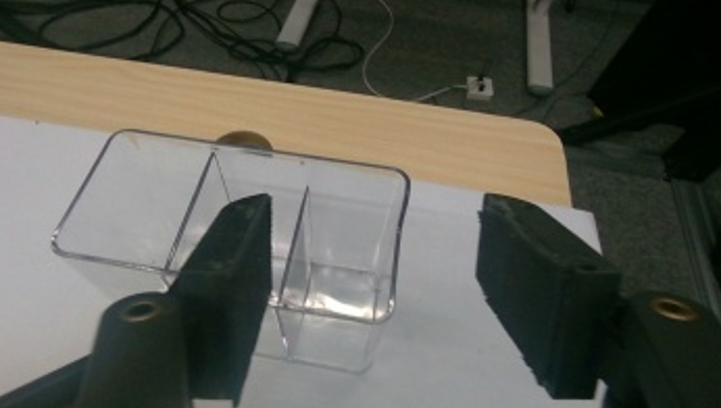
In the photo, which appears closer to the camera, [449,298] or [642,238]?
[449,298]

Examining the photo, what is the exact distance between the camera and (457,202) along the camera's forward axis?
0.304 m

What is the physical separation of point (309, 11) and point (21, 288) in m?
1.350

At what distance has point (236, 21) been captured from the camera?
141.7 cm

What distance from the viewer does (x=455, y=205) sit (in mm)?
304

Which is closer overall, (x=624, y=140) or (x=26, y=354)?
(x=26, y=354)

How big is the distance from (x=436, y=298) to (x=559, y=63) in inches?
52.75

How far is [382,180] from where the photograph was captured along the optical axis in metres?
0.194

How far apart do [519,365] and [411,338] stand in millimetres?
60

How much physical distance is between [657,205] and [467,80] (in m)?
0.569

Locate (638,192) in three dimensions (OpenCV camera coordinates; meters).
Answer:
(0.672, -0.028, 1.131)

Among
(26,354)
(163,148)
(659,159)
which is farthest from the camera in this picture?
(659,159)

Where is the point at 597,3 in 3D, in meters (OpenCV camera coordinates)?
(0.806, -0.688, 1.582)

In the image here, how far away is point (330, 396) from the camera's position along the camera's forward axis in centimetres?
23.3

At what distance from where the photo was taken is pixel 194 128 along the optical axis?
1.150 feet

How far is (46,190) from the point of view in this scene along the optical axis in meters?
0.286

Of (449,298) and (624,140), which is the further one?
(624,140)

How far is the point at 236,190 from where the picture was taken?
0.206m

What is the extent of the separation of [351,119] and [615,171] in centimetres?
101.9

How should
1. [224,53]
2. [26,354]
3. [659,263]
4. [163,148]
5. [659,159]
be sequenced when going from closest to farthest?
[163,148]
[26,354]
[659,263]
[659,159]
[224,53]

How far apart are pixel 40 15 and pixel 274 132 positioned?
1.489 metres

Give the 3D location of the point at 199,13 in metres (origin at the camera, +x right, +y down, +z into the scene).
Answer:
(-0.520, -0.614, 1.420)

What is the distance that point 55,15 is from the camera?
4.501ft
